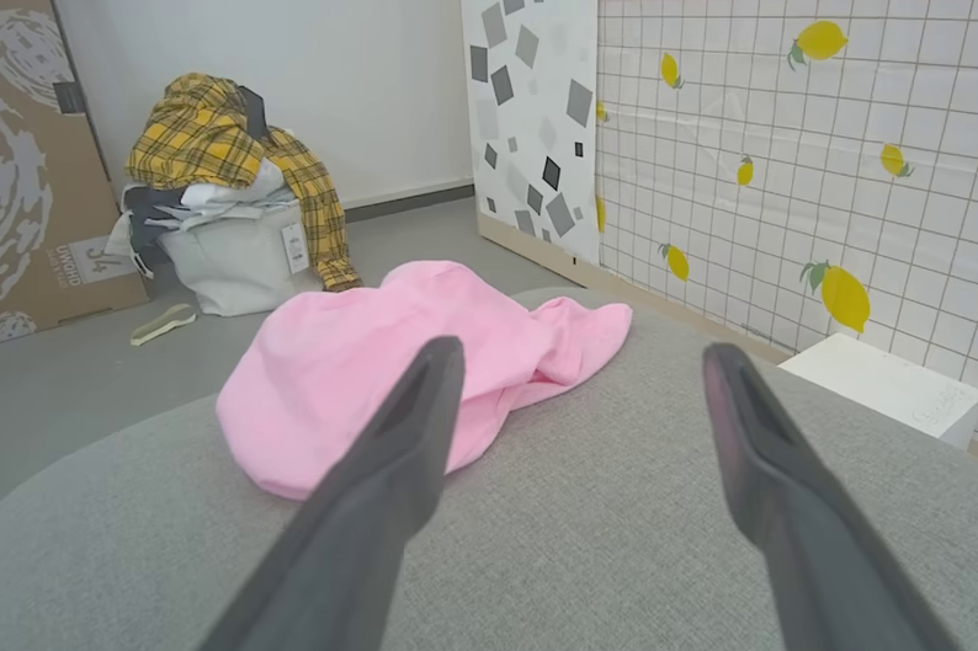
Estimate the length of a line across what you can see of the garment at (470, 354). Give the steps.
Actual size ≈ 30.4 cm
Endpoints: (222, 427), (629, 308)
Size in pixels = √((629 - 222)² + (427 - 308)²) = 424 px
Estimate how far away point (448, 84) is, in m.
2.017
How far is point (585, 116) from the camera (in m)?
1.261
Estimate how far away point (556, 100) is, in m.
1.328
